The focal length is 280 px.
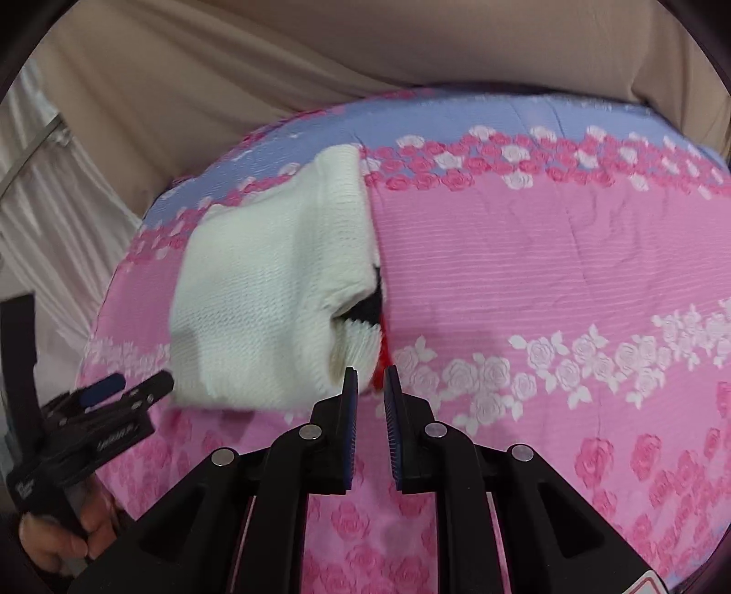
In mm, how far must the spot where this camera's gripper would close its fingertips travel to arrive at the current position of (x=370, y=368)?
47

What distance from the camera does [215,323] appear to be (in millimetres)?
215

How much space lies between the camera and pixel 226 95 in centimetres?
43.6

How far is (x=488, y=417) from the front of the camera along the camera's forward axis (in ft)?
0.576

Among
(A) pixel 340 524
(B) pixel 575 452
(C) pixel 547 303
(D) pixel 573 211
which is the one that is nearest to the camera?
(B) pixel 575 452

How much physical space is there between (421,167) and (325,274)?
21.9 centimetres

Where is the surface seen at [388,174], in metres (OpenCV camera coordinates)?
(0.026, -0.161, 0.316)

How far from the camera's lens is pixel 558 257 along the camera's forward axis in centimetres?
20.7

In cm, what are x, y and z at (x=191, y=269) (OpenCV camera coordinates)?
(-18.0, -3.9, 24.9)

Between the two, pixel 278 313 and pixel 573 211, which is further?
pixel 573 211

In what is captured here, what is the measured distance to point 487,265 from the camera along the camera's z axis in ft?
0.740

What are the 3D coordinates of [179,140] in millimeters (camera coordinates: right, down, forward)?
(-473, -423, 504)

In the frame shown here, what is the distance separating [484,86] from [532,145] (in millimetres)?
230

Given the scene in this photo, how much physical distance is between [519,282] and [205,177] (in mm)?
630

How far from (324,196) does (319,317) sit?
0.113 m

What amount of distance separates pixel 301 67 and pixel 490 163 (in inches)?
16.02

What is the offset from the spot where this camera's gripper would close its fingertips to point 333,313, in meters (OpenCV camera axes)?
(-0.021, -0.033, 0.043)

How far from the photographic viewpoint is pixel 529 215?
9.22 inches

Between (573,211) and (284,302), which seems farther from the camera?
(573,211)

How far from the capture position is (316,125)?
452 millimetres

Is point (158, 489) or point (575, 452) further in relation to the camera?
point (158, 489)

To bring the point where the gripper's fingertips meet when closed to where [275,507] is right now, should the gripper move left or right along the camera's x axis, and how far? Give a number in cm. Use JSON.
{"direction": "left", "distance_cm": 2.0}

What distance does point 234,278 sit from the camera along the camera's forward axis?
221 mm

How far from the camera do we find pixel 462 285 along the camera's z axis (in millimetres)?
225

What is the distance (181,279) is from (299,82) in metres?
0.464

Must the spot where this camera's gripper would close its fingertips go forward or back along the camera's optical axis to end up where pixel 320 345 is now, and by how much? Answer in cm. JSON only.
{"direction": "forward", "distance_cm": 2.8}

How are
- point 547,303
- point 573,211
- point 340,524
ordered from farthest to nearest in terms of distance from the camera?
1. point 573,211
2. point 547,303
3. point 340,524
